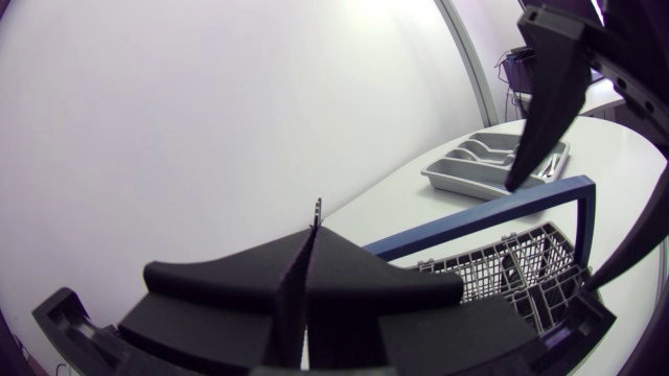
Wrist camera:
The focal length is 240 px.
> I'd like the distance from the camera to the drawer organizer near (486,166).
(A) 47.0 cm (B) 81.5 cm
(A) 47.0 cm
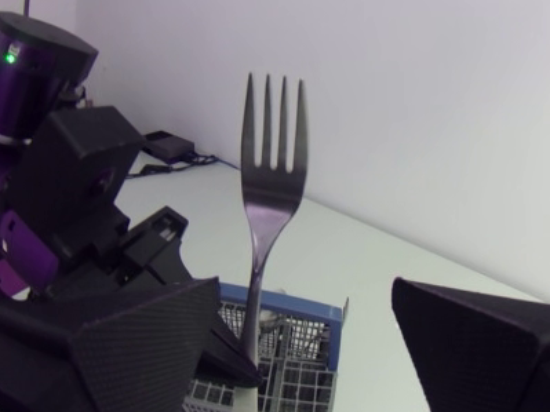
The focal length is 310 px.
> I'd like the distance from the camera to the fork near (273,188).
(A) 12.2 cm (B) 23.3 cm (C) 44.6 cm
(A) 12.2 cm
